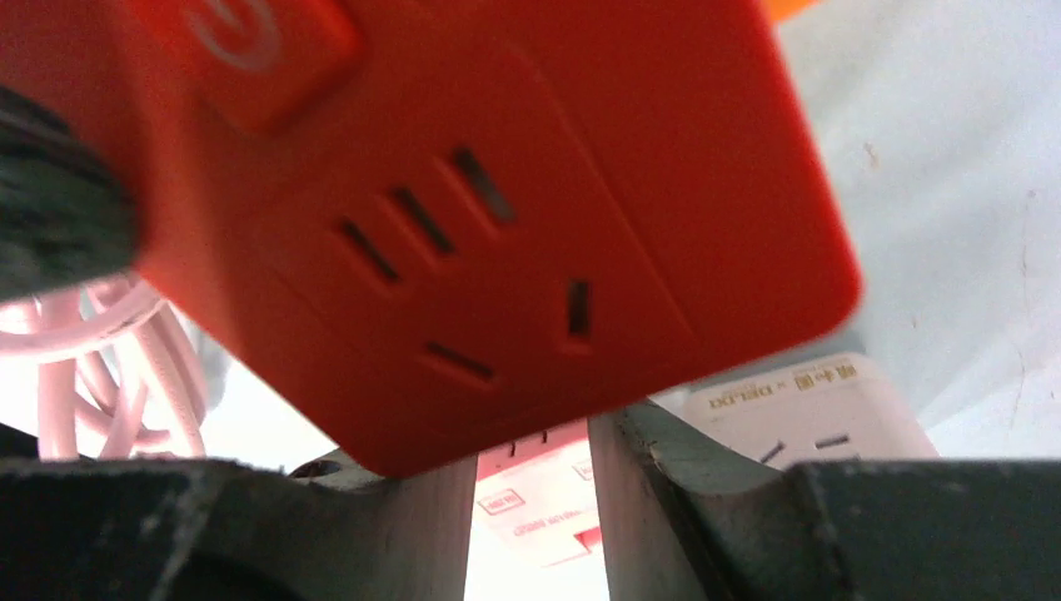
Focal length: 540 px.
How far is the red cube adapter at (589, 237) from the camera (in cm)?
4.6
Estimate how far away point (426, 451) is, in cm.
6.2
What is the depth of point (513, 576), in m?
0.23
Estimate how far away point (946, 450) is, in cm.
17.4
